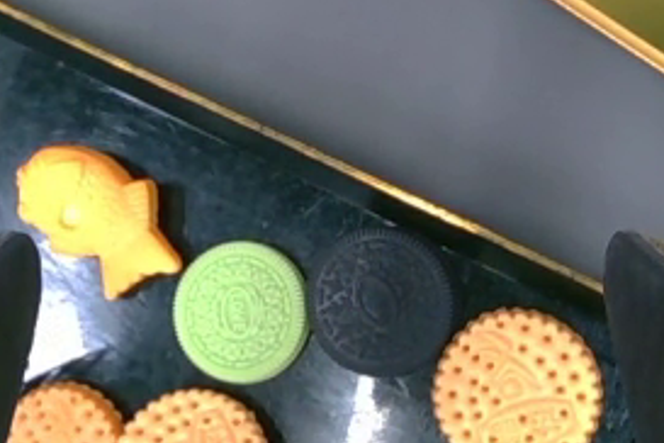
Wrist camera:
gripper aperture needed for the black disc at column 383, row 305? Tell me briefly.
The black disc at column 383, row 305: about 1.7 inches.

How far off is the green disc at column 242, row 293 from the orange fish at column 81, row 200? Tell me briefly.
Looks like 2.4 inches.

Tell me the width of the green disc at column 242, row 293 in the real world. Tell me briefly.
I'd estimate 1.7 inches.

